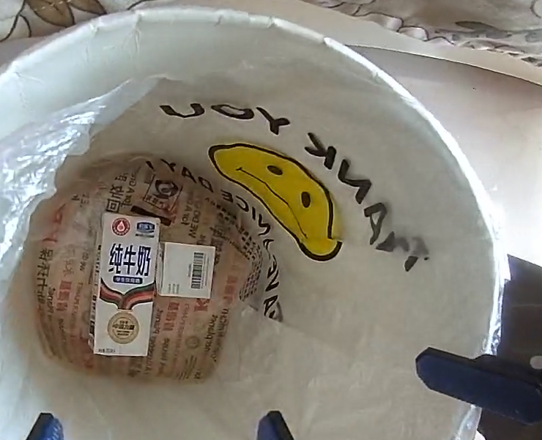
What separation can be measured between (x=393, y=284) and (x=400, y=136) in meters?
0.093

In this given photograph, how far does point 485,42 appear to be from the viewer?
7.35 inches

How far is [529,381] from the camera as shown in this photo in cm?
12.3

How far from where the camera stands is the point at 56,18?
12.6 cm

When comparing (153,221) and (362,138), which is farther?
(153,221)

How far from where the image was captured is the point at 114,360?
1.187ft

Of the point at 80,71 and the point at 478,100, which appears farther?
the point at 478,100

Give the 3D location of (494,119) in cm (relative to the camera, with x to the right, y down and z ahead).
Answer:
(34.2, -16.3, 60.9)

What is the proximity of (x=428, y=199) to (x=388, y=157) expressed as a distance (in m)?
0.026

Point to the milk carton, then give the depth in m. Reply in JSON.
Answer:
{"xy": [127, 284], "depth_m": 0.356}

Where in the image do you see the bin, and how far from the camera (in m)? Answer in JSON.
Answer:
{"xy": [462, 179], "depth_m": 0.178}

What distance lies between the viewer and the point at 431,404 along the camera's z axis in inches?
7.77

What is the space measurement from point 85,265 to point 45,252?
0.038 meters

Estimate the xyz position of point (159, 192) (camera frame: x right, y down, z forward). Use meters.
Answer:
(-0.098, -0.025, 0.392)

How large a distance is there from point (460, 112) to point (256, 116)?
0.450 m

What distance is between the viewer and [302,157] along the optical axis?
0.839 feet

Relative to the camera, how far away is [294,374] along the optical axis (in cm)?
29.0

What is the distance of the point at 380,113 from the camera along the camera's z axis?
0.178 metres

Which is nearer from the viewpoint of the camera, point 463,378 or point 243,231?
point 463,378
